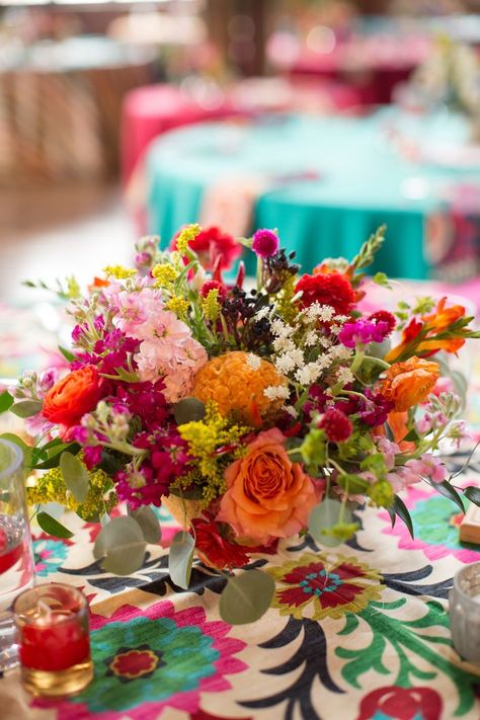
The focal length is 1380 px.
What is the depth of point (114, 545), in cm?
88.4
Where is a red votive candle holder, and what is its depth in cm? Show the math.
Location: (54, 640)
Endpoints: (49, 584), (59, 696)
Apparent size = √((59 - 49)² + (696 - 584)²) = 112 px
Actual size ≈ 7.1 cm
Distance from the camera = focal length × actual size / apparent size = 1380 × 7.1 / 112 = 87.5 cm
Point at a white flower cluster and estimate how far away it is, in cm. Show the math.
Location: (307, 346)
Endpoints: (270, 398), (333, 309)
Apparent size = √((333 - 270)² + (398 - 309)²) = 109 px
Actual size ≈ 7.4 cm
Distance from the camera = focal length × actual size / apparent size = 1380 × 7.4 / 109 = 93.7 cm
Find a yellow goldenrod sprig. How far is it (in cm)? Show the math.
Location: (211, 447)
Endpoints: (211, 501), (212, 402)
Apparent size = √((212 - 211)² + (501 - 402)²) = 99 px
Actual size ≈ 6.4 cm
Distance from the camera = focal length × actual size / apparent size = 1380 × 6.4 / 99 = 89.2 cm
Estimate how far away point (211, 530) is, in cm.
93.1
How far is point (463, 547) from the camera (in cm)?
105.1
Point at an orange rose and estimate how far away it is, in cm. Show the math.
Location: (266, 491)
Endpoints: (262, 542), (272, 428)
Apparent size = √((272 - 262)² + (542 - 428)²) = 114 px
Actual size ≈ 7.5 cm
Distance from the camera = focal length × actual size / apparent size = 1380 × 7.5 / 114 = 90.8 cm
